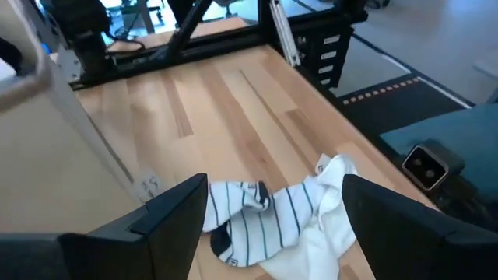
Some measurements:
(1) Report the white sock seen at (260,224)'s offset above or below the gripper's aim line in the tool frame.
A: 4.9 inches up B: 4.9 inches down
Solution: B
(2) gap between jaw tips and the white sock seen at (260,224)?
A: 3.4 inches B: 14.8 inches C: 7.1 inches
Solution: C
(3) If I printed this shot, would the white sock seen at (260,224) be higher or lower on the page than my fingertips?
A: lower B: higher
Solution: A
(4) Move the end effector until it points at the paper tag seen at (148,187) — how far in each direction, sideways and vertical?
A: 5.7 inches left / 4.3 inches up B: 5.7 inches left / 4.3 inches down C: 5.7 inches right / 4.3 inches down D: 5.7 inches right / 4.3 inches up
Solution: B
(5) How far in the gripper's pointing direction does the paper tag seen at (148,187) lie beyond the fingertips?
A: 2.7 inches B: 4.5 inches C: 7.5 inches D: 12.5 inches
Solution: C
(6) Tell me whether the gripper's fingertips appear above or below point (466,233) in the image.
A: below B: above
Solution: B
